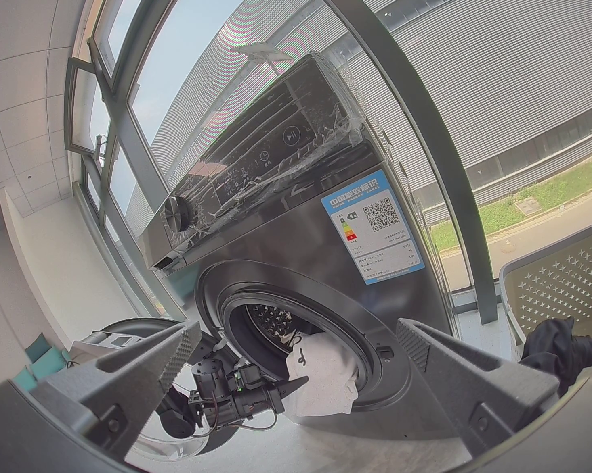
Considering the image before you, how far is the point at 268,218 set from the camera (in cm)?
24.4

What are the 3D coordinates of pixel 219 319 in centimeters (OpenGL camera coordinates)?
(-17.3, -19.3, -45.2)

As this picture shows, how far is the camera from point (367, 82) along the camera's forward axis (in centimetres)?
50.0

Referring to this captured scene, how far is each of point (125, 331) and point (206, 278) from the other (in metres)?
0.27

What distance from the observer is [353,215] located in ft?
0.65

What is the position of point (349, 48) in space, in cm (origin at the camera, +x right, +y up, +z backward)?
(16.2, 56.5, -47.7)

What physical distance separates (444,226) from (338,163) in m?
0.55

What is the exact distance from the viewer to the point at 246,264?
0.31 meters

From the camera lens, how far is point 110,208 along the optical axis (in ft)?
7.37

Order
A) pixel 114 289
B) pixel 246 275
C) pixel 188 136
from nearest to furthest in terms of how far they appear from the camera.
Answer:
pixel 246 275 < pixel 188 136 < pixel 114 289

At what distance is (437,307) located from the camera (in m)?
0.20

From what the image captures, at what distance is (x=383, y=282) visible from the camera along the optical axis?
0.729ft

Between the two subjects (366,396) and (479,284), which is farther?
(479,284)

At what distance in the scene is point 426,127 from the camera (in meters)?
0.42

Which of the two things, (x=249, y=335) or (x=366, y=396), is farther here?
(x=249, y=335)

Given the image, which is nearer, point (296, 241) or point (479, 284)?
point (296, 241)

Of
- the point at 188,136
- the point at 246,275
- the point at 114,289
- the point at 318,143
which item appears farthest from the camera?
the point at 114,289

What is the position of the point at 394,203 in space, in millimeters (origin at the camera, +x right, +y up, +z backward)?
(89, 29, -177)

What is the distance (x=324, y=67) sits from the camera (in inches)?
6.01

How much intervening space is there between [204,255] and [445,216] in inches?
24.55

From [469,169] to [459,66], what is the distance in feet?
0.95

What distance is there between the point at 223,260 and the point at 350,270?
0.20 m

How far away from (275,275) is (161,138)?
135.4 centimetres
